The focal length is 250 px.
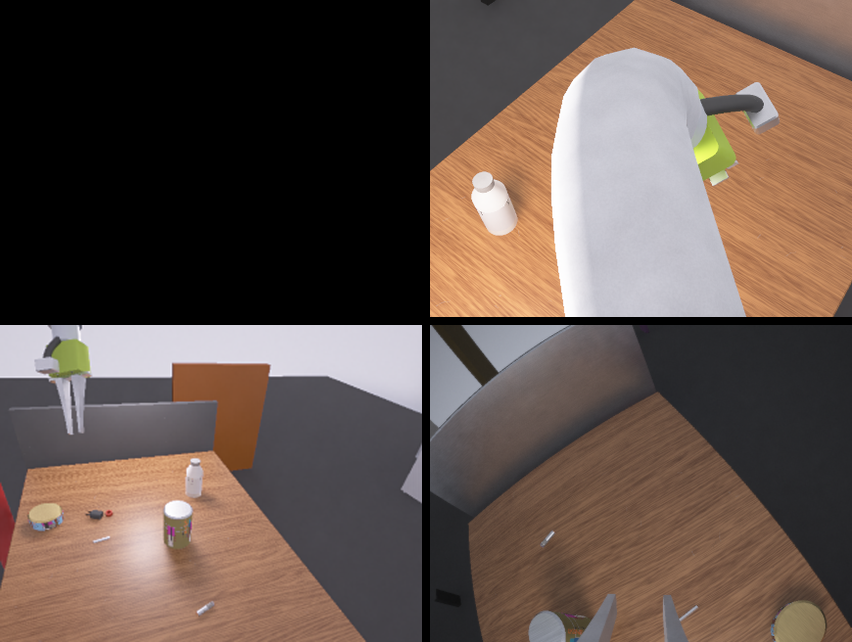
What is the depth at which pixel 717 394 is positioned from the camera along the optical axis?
1612 millimetres

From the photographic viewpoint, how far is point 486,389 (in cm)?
49.7

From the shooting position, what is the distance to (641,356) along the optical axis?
61.9 centimetres

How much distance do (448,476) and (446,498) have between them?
0.288ft

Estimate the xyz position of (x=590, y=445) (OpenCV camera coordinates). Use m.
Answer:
(-0.128, -0.096, 0.635)

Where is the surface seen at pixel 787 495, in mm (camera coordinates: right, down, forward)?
(723, 46, 1106)

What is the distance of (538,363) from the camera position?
51.9 cm

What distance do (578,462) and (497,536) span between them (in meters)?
0.296

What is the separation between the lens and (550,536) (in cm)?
52.0

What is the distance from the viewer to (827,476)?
1.072 meters

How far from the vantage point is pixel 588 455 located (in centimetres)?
61.9

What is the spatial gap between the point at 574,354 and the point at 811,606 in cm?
68.9

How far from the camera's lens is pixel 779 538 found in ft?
1.226

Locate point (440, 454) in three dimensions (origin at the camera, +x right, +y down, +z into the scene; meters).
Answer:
(-0.541, -0.093, 0.532)

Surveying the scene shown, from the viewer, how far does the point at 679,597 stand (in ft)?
1.245
